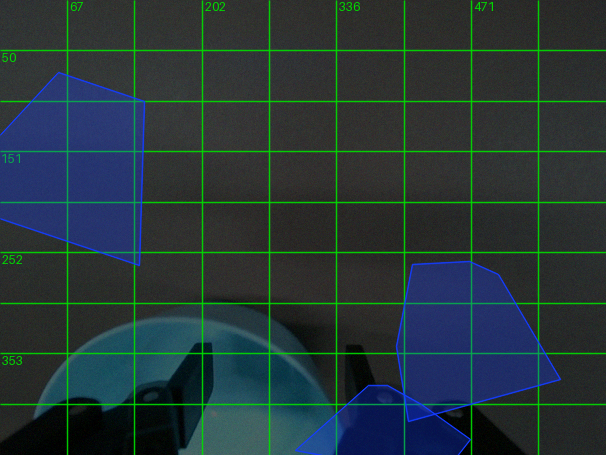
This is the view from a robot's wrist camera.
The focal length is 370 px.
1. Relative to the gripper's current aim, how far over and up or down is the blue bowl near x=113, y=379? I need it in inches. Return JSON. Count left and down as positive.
{"left_in": 2.9, "down_in": 0.2}
